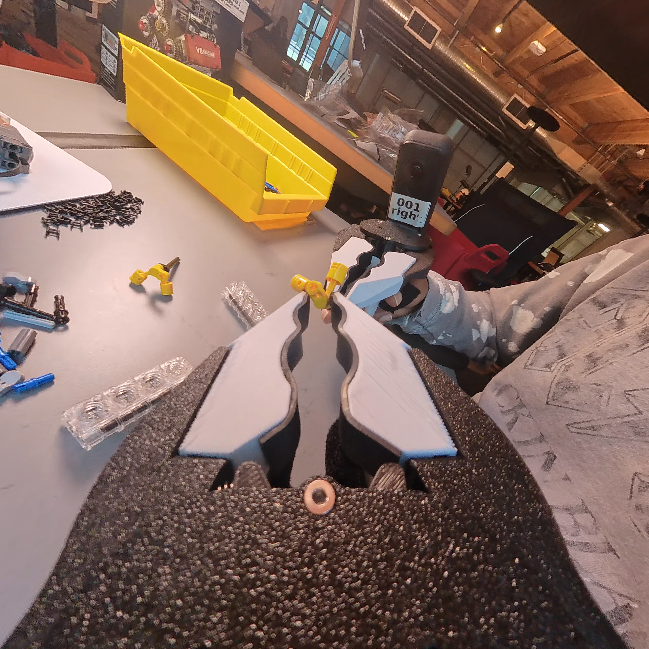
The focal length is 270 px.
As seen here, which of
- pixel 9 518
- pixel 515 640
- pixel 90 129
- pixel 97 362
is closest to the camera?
pixel 515 640

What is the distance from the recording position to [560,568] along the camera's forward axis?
47mm

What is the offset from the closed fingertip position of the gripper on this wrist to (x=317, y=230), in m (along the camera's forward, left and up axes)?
(0.396, 0.014, 0.175)

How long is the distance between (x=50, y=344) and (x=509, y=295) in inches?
20.15

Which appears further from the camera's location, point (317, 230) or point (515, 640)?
point (317, 230)

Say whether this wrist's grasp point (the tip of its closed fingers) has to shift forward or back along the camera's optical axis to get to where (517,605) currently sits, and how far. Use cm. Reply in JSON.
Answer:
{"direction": "back", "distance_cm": 11.3}

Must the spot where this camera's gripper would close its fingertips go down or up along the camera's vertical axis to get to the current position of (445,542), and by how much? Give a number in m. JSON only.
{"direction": "down", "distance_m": 0.051}

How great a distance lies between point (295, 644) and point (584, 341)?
36.1cm

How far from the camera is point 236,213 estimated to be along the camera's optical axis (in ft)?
1.323

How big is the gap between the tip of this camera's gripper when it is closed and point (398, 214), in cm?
18.5

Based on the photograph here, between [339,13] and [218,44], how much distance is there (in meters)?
5.550

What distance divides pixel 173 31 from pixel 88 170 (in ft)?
1.154

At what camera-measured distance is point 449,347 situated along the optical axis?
16.61 inches

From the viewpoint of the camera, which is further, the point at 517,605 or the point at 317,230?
the point at 317,230

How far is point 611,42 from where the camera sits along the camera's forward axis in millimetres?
2563

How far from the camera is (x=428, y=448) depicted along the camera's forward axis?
6.5cm

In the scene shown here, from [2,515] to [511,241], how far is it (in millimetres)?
1543

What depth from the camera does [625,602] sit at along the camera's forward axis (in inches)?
6.37

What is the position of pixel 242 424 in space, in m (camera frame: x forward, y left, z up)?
(0.070, 0.021, -0.026)

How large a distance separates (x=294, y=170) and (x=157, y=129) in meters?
0.231

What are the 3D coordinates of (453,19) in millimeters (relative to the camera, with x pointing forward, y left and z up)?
(4766, -2251, 5346)

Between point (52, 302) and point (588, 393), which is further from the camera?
point (588, 393)

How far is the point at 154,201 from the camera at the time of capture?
32.8cm

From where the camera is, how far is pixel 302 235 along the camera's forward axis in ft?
1.608

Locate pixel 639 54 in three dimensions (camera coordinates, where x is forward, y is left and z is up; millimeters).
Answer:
(2564, -2962, 2539)

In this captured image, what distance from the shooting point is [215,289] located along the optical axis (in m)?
0.278

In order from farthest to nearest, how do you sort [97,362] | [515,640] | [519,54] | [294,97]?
[519,54], [294,97], [97,362], [515,640]
